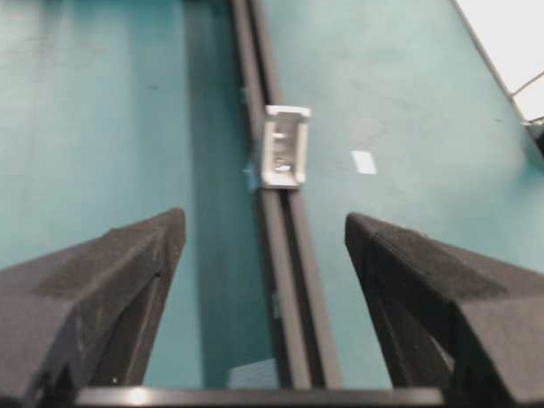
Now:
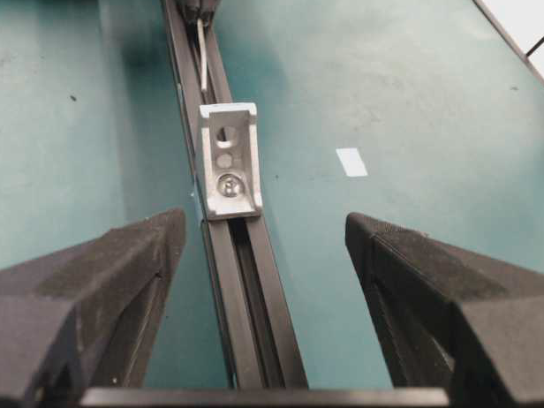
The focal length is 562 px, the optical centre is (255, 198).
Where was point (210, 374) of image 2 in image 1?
[251, 300]
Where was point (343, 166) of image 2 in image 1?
[357, 165]
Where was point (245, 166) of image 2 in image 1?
[293, 153]
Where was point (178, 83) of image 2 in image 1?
[246, 85]
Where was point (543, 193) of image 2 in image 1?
[510, 204]
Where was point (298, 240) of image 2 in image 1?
[320, 216]
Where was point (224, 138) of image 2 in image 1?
[278, 130]
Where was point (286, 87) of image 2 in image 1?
[317, 98]
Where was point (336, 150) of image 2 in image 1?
[353, 152]
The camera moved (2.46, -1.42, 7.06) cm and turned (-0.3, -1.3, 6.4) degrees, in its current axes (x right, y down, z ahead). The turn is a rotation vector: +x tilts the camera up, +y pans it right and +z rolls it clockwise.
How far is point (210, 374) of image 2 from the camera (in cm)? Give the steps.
Match in image 1: (251, 300)
Lens distortion: small
With the camera's turn undone = (251, 300) rotated by (0.3, 1.3, -6.4) degrees = (275, 296)
Shift in y = 296 - 374 = -78 px
Pixels from centre = 296 - 198 = 98 px
Depth = (focal length * move down - pixels from centre * move ahead) / shift = (562 * (-1.42) - 98 * 7.06) / (-78) = (-798.04 - 691.88) / (-78) = -1489.92 / (-78) = 19.1 cm
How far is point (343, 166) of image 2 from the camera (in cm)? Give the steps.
Match in image 1: (357, 165)
Lens distortion: small
With the camera's turn undone = (357, 165) rotated by (0.3, 1.3, -6.4) degrees = (366, 150)
Shift in x = 366 - 343 = 23 px
Pixels from centre = 366 - 255 = 111 px
Depth = (focal length * move right - pixels from centre * move ahead) / shift = (562 * 2.46 - 111 * 7.06) / 23 = (1382.52 - 783.66) / 23 = 598.86 / 23 = 26.0 cm
